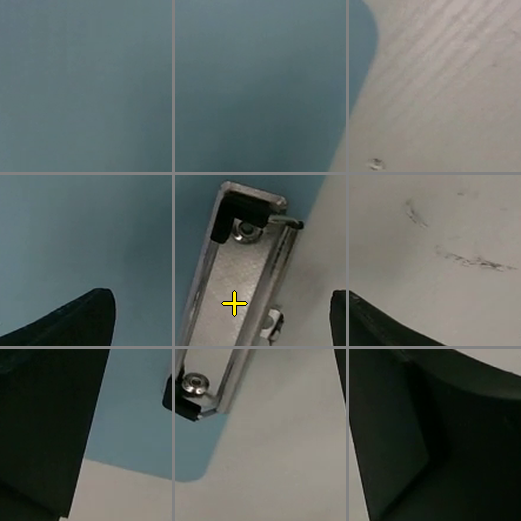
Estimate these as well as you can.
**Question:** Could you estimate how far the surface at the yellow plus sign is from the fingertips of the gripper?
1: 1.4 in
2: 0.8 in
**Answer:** 2: 0.8 in

